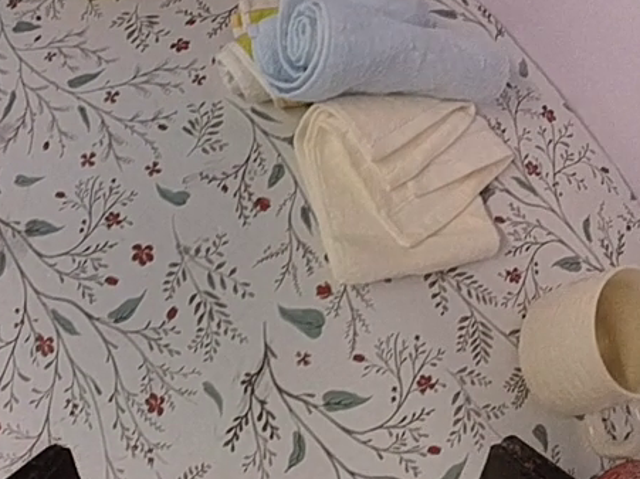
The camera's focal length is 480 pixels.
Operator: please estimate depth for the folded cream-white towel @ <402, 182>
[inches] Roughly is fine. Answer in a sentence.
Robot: From the lens, the folded cream-white towel @ <402, 182> is about 14 inches away.
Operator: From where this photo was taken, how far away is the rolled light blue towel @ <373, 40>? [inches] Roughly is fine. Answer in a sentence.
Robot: By my estimate, the rolled light blue towel @ <373, 40> is 12 inches from the camera.
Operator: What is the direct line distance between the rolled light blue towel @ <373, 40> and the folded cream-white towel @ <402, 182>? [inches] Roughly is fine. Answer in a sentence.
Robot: The rolled light blue towel @ <373, 40> and the folded cream-white towel @ <402, 182> are 4 inches apart.
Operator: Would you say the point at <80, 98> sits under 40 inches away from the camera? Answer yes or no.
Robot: yes
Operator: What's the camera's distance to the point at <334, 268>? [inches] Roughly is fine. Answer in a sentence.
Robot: The point at <334, 268> appears at a camera distance of 13 inches.
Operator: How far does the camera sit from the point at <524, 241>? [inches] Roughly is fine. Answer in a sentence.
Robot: Relative to the camera, the point at <524, 241> sits at a depth of 15 inches.
